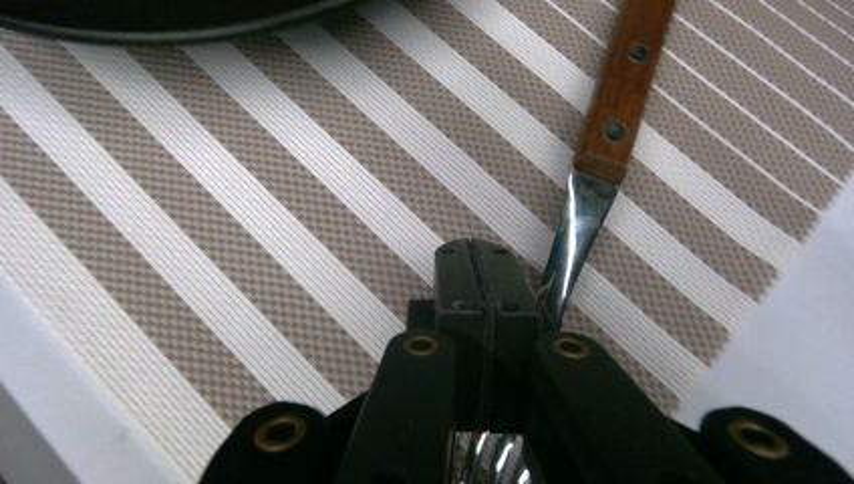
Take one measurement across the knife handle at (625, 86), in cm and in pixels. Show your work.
True span ≈ 1.3 cm
Edge pixels: (599, 79), (647, 93)
Span in pixels = √((647 − 599)² + (93 − 79)²) = 50 px
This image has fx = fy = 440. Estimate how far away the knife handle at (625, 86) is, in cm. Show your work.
Distance from the camera = focal length × true span / span in pixels = 440 × 1.3 / 50 = 11.4 cm
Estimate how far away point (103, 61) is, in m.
0.126
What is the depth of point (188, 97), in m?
0.124
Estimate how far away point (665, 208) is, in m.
0.124
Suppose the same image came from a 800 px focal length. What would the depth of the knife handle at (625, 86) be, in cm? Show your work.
Distance from the camera = focal length × true span / span in pixels = 800 × 1.3 / 50 = 20.8 cm
